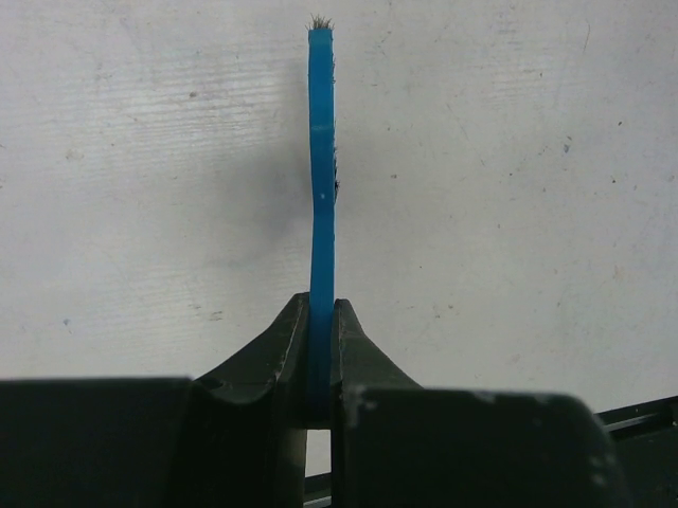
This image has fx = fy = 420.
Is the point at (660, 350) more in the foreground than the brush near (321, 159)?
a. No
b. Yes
a. No
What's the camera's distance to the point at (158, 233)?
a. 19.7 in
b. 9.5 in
b. 9.5 in
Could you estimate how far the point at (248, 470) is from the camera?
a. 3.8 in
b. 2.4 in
b. 2.4 in
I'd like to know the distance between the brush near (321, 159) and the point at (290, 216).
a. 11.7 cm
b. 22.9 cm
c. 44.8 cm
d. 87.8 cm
a. 11.7 cm
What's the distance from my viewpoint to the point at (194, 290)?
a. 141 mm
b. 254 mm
b. 254 mm
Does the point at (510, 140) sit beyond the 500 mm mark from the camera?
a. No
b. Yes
a. No
